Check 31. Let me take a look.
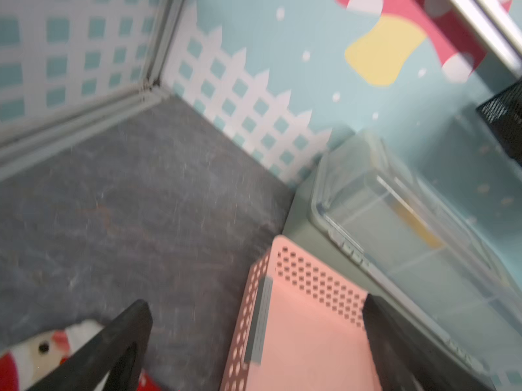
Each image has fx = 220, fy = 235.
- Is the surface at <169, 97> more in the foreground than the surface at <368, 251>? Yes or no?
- no
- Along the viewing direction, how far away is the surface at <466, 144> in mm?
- 450 millimeters
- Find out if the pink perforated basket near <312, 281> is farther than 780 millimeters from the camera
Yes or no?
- no
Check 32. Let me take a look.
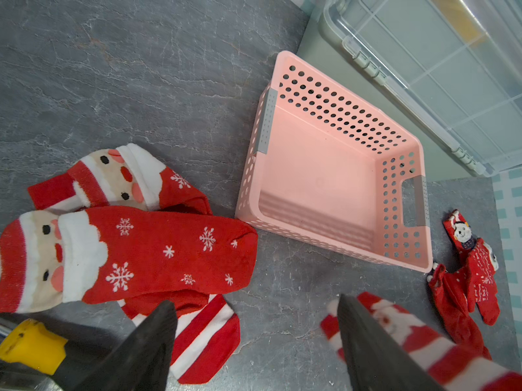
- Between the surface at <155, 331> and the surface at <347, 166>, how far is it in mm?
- 387 millimeters
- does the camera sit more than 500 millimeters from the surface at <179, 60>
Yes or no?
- no
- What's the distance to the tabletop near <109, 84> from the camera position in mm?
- 248 millimeters
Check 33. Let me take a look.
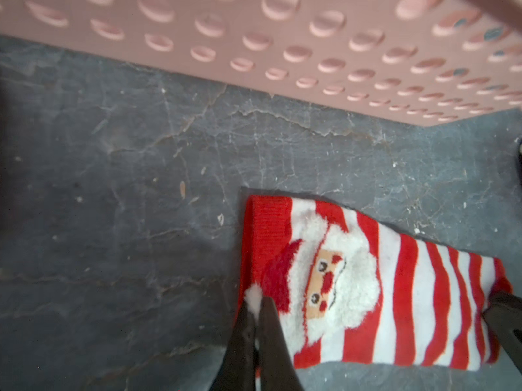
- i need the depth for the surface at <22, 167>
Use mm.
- 74 millimeters
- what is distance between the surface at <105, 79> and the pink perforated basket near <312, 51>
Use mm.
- 80 millimeters
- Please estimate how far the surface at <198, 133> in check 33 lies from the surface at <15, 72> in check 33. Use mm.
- 64 millimeters
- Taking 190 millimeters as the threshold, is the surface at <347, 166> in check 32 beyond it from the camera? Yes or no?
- yes
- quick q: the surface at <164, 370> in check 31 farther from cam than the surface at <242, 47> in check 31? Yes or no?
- no
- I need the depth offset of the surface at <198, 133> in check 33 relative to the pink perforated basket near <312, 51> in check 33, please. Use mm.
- 25 millimeters
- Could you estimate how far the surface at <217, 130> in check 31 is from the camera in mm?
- 499 millimeters
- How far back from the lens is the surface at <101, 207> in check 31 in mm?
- 267 millimeters
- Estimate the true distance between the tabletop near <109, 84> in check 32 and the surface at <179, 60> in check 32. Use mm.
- 95 millimeters
